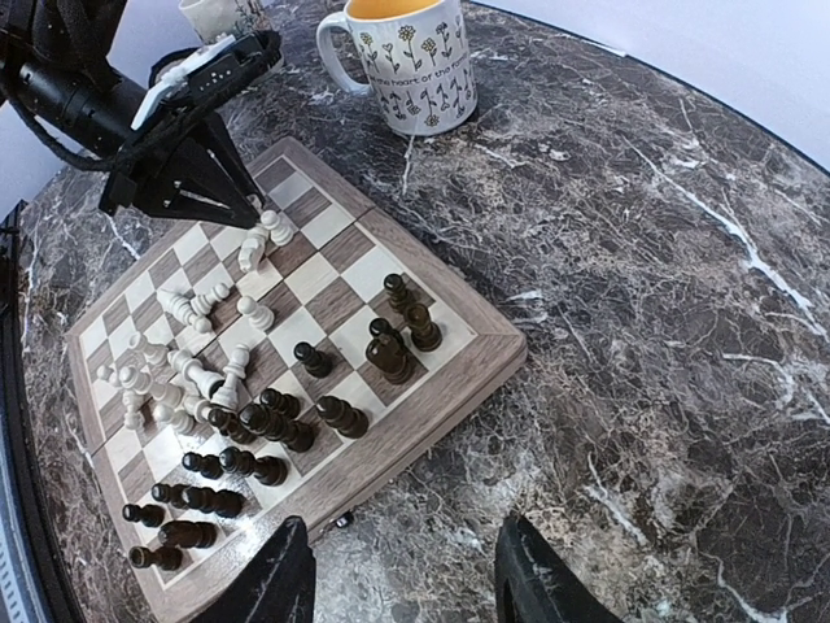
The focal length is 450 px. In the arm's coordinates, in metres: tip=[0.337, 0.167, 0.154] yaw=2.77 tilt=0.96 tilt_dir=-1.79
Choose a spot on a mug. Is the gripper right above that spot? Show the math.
Mug: at (410, 42)
Spot straight below the gripper: (464, 535)
Gap right in the picture ≈ -0.005 m
Gap up in the picture ≈ 0.299 m
Picture right, in the arm's axes = (cos(yaw), sin(yaw)) = (cos(2.77), sin(2.77)) = (-0.932, 0.363)
Picture up, in the arm's axes = (-sin(yaw), cos(yaw)) = (-0.363, -0.932)
Move = gap right × picture right + gap up × picture up = -0.005 × (-0.932, 0.363) + 0.299 × (-0.363, -0.932) = (-0.104, -0.280) m
Goal = tip + move = (0.337, 0.167) + (-0.104, -0.280) = (0.233, -0.113) m
Length of the move = √((-0.104)² + (-0.280)²) = 0.299 m
Lined up (within 0.02 m)? 0.299 ≥ 0.02, so no
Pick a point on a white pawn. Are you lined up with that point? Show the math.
White pawn: at (261, 317)
Spot straight below the gripper: (464, 535)
Gap right in the picture ≈ -0.118 m
Gap up in the picture ≈ 0.128 m
Picture right, in the arm's axes = (cos(yaw), sin(yaw)) = (cos(2.77), sin(2.77)) = (-0.932, 0.363)
Picture up, in the arm's axes = (-sin(yaw), cos(yaw)) = (-0.363, -0.932)
Move = gap right × picture right + gap up × picture up = -0.118 × (-0.932, 0.363) + 0.128 × (-0.363, -0.932) = (0.064, -0.162) m
Goal = tip + move = (0.337, 0.167) + (0.064, -0.162) = (0.401, 0.005) m
Length of the move = √(0.064² + (-0.162)²) = 0.174 m
Lined up (within 0.02 m)? 0.174 ≥ 0.02, so no
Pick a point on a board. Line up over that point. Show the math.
Board: at (320, 282)
Spot straight below the gripper: (464, 535)
Gap right in the picture ≈ -0.082 m
Gap up in the picture ≈ 0.155 m
Picture right, in the arm's axes = (cos(yaw), sin(yaw)) = (cos(2.77), sin(2.77)) = (-0.932, 0.363)
Picture up, in the arm's axes = (-sin(yaw), cos(yaw)) = (-0.363, -0.932)
Move = gap right × picture right + gap up × picture up = -0.082 × (-0.932, 0.363) + 0.155 × (-0.363, -0.932) = (0.020, -0.174) m
Goal = tip + move = (0.337, 0.167) + (0.020, -0.174) = (0.357, -0.007) m
Length of the move = √(0.020² + (-0.174)²) = 0.175 m
Lined up before the move (within 0.02 m)? 0.175 ≥ 0.02, so no
